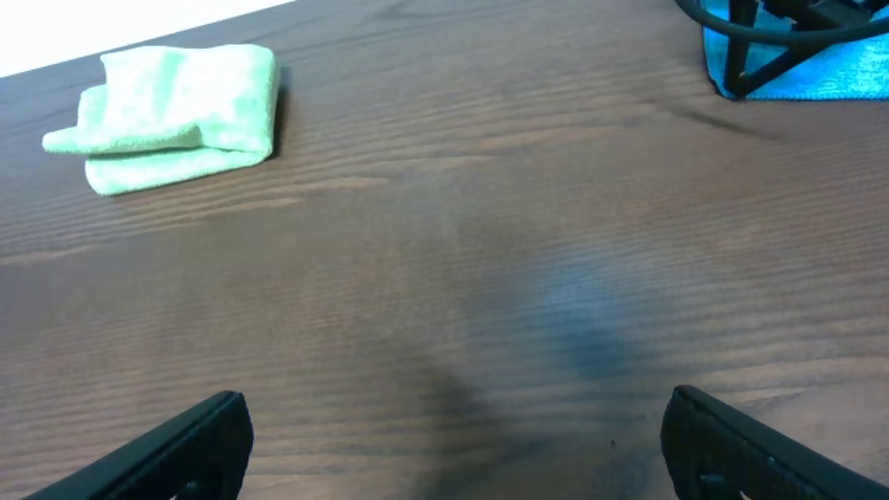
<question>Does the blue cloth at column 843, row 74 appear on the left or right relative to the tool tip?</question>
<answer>Right.</answer>
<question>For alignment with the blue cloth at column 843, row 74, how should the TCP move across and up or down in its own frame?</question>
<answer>Right: 24.8 centimetres / up: 4.8 centimetres.</answer>
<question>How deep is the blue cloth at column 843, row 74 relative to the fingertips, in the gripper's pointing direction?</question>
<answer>22.9 centimetres.</answer>
